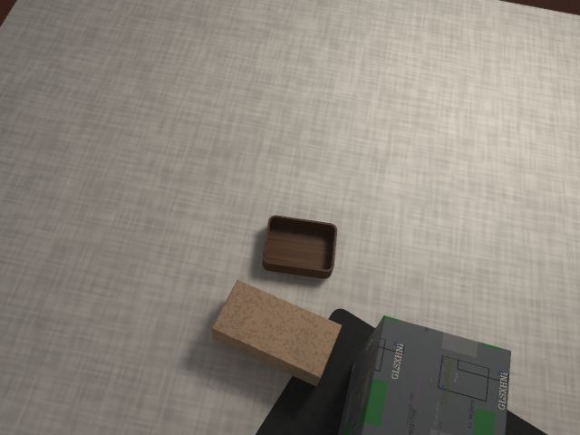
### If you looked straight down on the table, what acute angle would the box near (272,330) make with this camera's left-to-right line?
roughly 24°

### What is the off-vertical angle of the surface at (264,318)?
roughly 90°

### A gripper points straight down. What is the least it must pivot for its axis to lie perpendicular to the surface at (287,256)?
roughly 0°

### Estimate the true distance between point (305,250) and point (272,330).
roughly 10.5 cm

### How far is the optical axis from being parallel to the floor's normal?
roughly 29°

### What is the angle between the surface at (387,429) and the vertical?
roughly 90°

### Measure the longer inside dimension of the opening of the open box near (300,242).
roughly 6.6 cm

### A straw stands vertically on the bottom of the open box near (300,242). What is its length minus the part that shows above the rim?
roughly 1.6 cm

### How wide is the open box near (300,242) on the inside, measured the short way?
roughly 5.0 cm

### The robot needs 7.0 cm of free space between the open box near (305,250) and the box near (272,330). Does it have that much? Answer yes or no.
no

